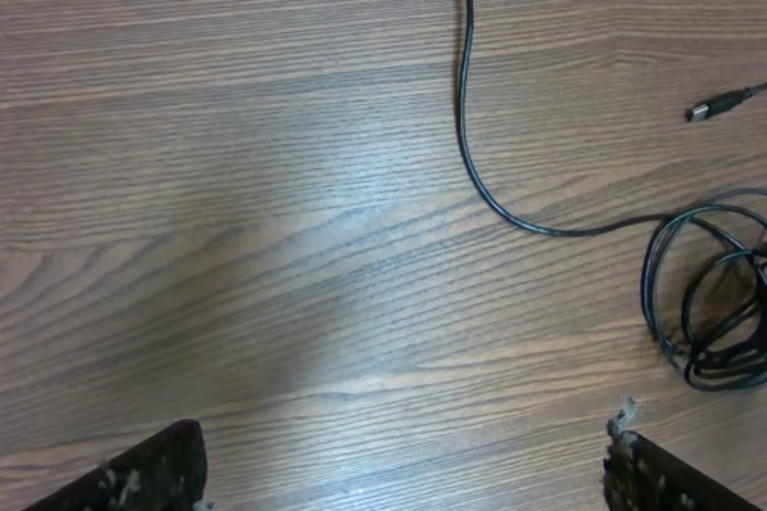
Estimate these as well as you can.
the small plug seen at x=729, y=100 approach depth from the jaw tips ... 0.35 m
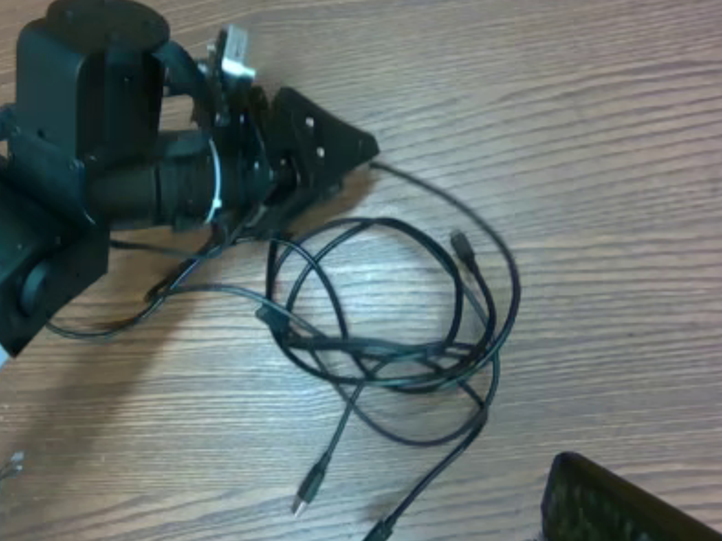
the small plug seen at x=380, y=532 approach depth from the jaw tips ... 0.24 m
